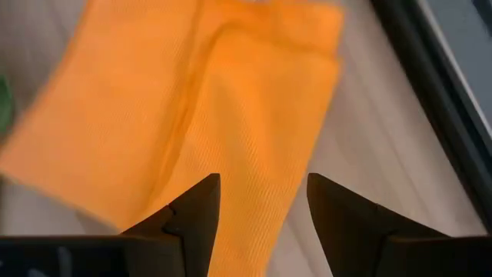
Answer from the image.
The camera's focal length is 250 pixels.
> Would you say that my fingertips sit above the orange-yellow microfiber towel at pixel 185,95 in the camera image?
Nope.
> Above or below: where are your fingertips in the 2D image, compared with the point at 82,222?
Above.
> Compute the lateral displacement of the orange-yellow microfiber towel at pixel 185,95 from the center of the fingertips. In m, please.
0.052 meters left.
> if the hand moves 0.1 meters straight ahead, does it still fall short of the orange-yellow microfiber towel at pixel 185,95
Nope.
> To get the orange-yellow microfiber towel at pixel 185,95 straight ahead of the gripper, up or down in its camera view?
Up.
